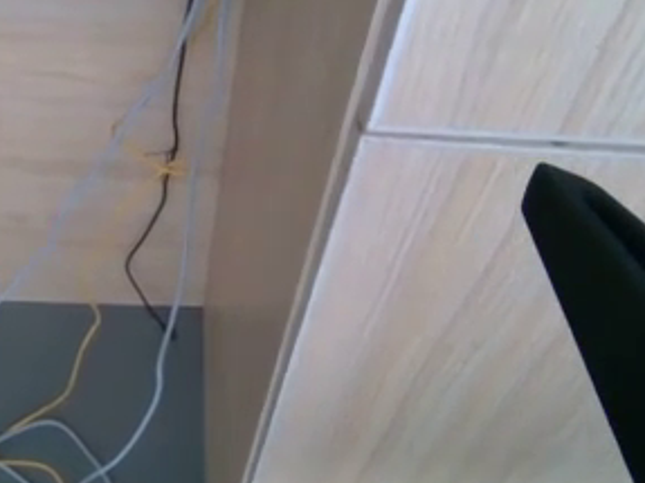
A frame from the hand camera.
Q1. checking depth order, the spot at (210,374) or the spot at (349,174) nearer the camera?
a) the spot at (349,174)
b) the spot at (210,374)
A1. a

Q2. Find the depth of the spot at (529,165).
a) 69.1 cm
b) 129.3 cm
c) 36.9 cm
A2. c

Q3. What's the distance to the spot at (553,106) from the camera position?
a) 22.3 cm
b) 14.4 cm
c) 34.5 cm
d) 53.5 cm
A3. c

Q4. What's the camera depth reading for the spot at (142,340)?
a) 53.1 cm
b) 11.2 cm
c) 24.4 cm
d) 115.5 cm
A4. d

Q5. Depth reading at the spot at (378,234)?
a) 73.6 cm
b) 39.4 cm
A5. b

